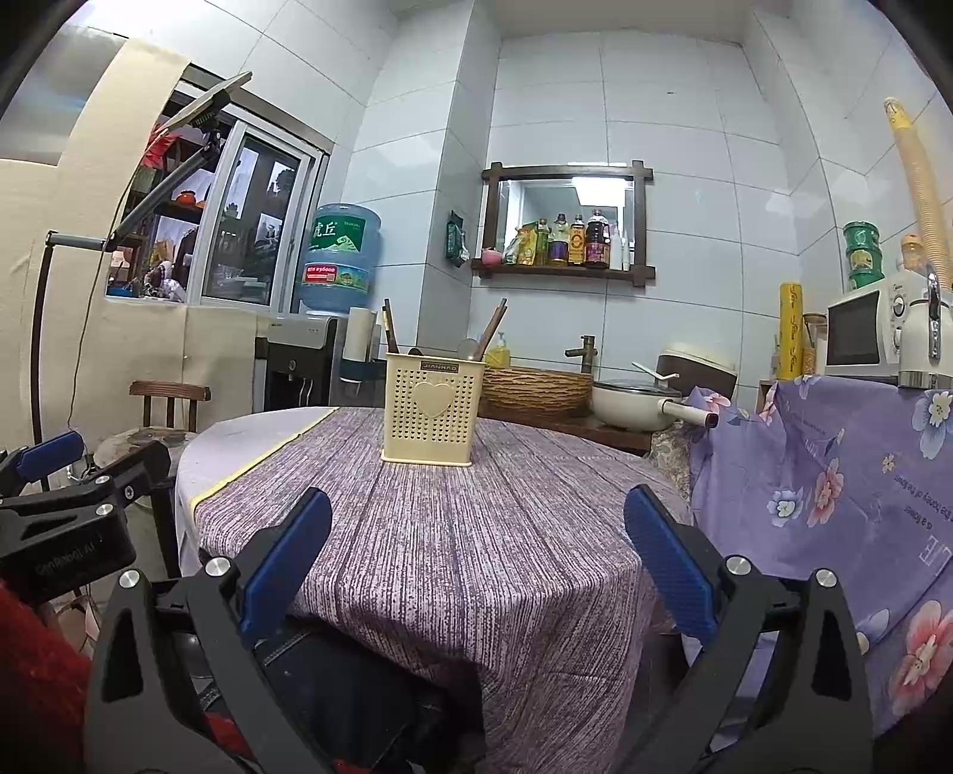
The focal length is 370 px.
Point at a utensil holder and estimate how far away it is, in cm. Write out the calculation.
Pixel: (432, 396)
Edge pixels: (385, 406), (476, 414)
Size in pixels = √((476 - 385)² + (414 - 406)²) = 91 px
Physical size ≈ 13.1 cm
Depth = focal length · physical size / size in pixels = 370 · 13.1 / 91 = 53.3 cm
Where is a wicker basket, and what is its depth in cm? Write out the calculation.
Pixel: (507, 388)
Edge pixels: (534, 411), (539, 369)
Size in pixels = √((539 - 534)² + (411 - 369)²) = 42 px
Physical size ≈ 12.8 cm
Depth = focal length · physical size / size in pixels = 370 · 12.8 / 42 = 112.8 cm
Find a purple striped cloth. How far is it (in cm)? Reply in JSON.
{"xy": [504, 565], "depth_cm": 26.7}
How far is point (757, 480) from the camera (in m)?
0.754
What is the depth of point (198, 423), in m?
0.933
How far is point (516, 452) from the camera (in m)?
0.645
